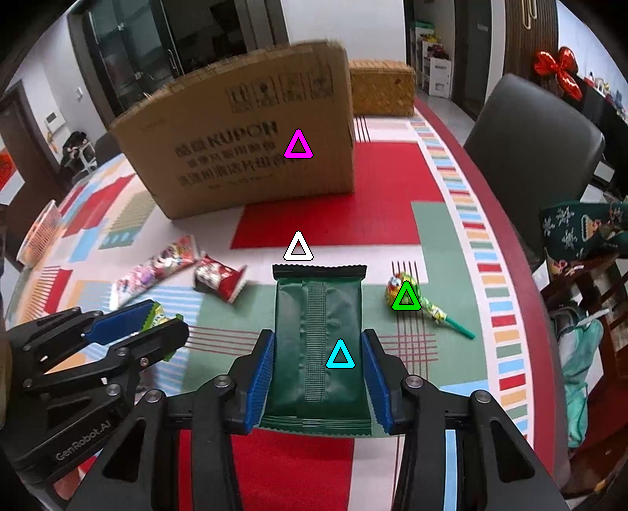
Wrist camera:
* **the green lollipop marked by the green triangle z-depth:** 15 cm.
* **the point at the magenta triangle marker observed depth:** 19 cm.
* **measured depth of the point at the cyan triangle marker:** 11 cm.
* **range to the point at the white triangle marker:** 21 cm.
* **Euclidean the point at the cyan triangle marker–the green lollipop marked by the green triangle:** 7 cm.
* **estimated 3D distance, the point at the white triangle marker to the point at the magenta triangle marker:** 9 cm.
